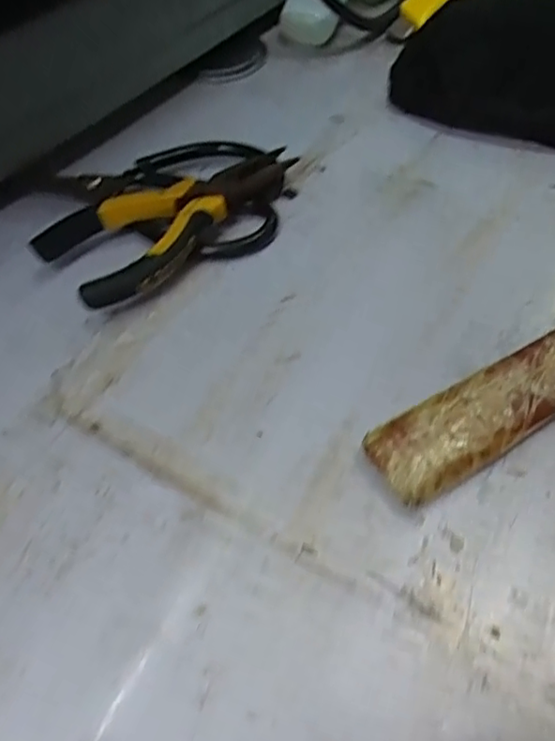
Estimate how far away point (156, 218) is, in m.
0.352
